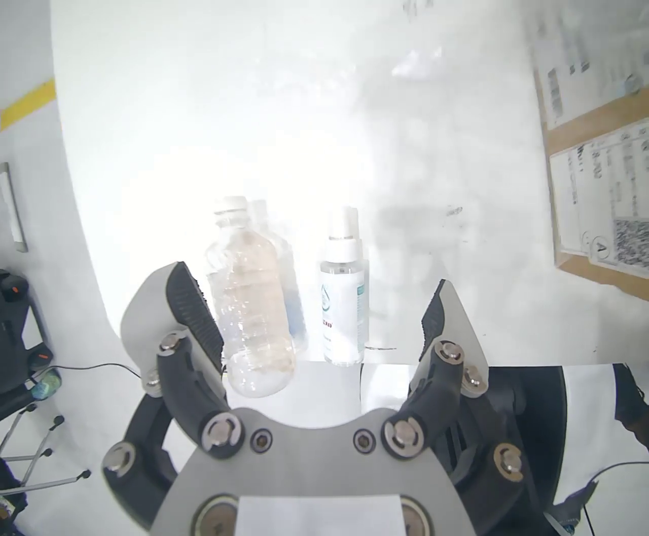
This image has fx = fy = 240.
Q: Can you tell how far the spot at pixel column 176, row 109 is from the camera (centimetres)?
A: 23.3 cm
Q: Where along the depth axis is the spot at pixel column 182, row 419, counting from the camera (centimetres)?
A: 6.6 cm
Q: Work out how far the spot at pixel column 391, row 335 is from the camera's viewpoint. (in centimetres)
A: 24.1 cm
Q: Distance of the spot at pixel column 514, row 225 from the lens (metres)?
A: 0.195 m
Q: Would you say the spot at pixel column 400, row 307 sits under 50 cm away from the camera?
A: Yes
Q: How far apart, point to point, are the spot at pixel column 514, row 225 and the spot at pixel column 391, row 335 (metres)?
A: 0.144 m
